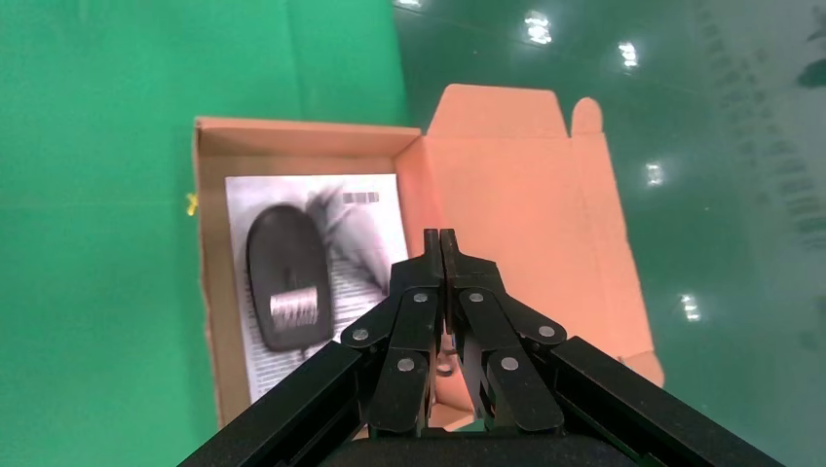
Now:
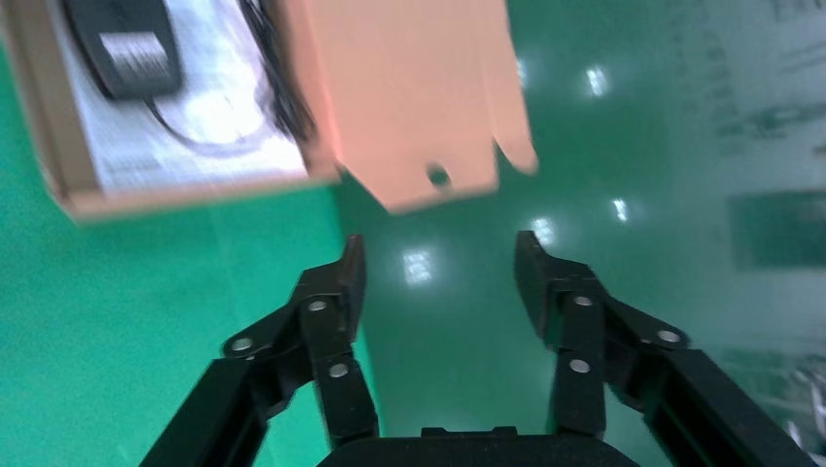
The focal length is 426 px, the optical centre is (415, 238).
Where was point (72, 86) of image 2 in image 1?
[245, 350]
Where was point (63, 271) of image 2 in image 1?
out of view
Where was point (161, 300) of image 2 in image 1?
out of view
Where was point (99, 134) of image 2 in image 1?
[259, 388]
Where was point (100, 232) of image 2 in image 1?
out of view
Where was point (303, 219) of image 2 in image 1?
hidden
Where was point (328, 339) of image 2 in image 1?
on the gripper
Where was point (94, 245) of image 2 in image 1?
out of view
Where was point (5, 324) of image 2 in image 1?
out of view
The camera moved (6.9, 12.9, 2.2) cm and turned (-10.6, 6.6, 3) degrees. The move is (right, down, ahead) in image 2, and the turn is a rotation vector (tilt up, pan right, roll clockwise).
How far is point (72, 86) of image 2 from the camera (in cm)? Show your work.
Same point in image 1: (245, 350)
Lens distortion: small
Without the rotation = (245, 350) rotated by (10.6, -6.6, -3) degrees = (196, 283)
Disparity in y = 283 - 86 = 197 px
Pixels from centre = 283 - 238 = 45 px
Depth = (focal length * move down - pixels from centre * move ahead) / disparity = (426 * 12.9 - 45 * 2.2) / 197 = (5495.4 - 99) / 197 = 5396.4 / 197 = 27.4 cm
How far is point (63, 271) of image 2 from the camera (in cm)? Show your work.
Same point in image 1: out of view, so can't triangulate
Estimated depth ~ 28.0 cm
